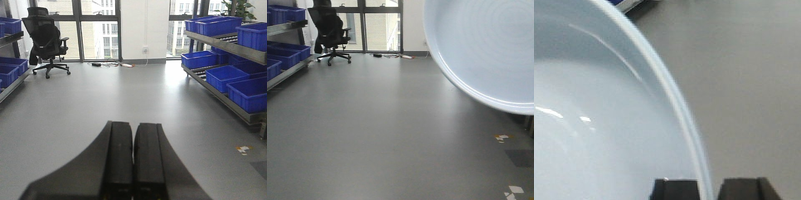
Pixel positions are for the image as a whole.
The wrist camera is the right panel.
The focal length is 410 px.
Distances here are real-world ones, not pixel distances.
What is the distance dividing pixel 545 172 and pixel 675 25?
2930 millimetres

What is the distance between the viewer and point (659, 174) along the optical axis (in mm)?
147

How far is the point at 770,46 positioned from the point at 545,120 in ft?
7.962

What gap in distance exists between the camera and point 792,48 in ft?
7.880

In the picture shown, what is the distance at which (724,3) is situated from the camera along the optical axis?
330.0 cm

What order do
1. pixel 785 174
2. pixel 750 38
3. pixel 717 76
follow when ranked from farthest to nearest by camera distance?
pixel 750 38
pixel 717 76
pixel 785 174

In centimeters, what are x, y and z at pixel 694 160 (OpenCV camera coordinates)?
(0.7, 1.7, 11.4)

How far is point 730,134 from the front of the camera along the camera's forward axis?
177.6cm

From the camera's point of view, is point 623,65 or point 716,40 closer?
point 623,65

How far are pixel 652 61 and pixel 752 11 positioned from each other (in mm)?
3039

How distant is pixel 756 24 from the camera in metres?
2.810

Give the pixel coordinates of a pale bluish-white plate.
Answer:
(552, 160)

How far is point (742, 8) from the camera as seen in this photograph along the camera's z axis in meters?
3.157

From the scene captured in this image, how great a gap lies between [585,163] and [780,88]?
1.963 meters

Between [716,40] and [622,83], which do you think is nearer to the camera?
[622,83]

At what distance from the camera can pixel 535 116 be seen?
167 millimetres

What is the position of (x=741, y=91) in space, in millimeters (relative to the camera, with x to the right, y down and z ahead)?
(376, -42, 2067)

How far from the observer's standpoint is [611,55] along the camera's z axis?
151 mm
